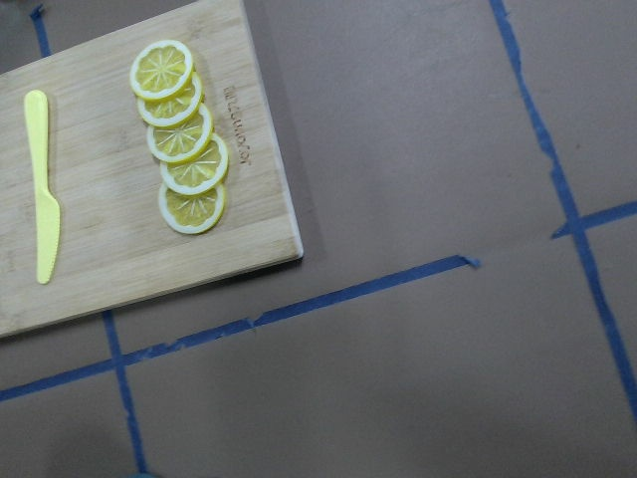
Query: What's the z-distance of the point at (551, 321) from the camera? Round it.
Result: 35 centimetres.
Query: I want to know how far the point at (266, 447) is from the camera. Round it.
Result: 38 centimetres.
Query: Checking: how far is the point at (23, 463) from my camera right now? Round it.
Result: 42 centimetres.
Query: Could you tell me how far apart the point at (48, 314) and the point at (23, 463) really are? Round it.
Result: 14 centimetres.
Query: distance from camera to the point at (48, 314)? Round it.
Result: 41 centimetres.
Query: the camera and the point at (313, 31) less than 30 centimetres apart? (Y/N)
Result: N.
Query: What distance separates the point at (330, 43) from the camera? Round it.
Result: 40 centimetres.
